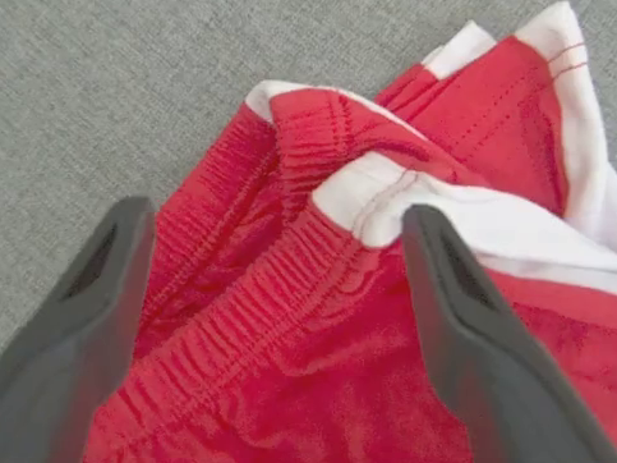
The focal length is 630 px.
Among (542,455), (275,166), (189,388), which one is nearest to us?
(542,455)

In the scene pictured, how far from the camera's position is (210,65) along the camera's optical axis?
0.184 meters

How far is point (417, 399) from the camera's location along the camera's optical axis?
0.155m

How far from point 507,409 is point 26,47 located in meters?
0.169

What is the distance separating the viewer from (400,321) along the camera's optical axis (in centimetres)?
15.5

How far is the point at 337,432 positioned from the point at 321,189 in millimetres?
56

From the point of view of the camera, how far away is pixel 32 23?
0.183 meters

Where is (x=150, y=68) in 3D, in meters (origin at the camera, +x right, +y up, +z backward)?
(-0.047, 0.048, -0.183)

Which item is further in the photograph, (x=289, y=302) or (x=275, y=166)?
(x=275, y=166)

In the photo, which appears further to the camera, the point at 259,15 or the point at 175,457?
the point at 259,15

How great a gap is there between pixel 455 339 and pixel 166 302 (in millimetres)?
98

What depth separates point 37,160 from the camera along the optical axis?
18.2 centimetres

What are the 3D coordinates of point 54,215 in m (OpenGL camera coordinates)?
(-0.075, 0.004, -0.182)

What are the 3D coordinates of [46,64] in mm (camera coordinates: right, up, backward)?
(-79, 50, -182)

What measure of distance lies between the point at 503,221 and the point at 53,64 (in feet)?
0.441

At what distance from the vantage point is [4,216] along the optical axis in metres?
0.182

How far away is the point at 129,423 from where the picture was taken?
0.145 metres

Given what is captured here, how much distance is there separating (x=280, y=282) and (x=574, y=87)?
0.308ft

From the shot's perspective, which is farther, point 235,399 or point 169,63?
point 169,63

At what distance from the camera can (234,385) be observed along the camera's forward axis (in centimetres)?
15.0

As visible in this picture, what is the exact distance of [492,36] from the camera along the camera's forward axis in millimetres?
189

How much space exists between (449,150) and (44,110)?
0.118 metres

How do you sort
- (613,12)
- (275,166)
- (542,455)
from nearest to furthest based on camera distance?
(542,455) → (275,166) → (613,12)
